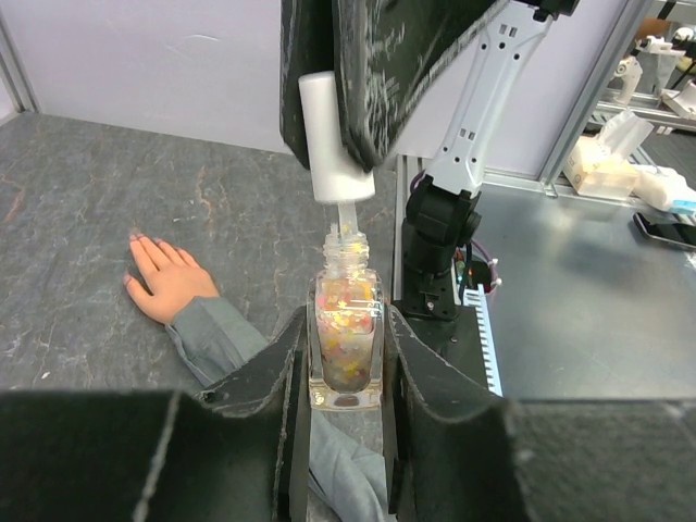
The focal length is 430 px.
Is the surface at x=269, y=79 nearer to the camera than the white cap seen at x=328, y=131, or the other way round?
the white cap seen at x=328, y=131
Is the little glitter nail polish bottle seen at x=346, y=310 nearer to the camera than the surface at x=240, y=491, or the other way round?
the surface at x=240, y=491
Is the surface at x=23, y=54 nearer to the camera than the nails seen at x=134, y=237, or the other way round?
the nails seen at x=134, y=237
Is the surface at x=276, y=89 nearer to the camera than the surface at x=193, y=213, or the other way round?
the surface at x=193, y=213
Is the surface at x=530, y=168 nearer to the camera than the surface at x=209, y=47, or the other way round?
the surface at x=209, y=47
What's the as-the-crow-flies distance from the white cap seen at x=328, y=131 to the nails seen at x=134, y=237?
about 52.9 cm
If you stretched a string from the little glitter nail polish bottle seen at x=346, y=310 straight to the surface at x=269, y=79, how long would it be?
about 74.7 cm
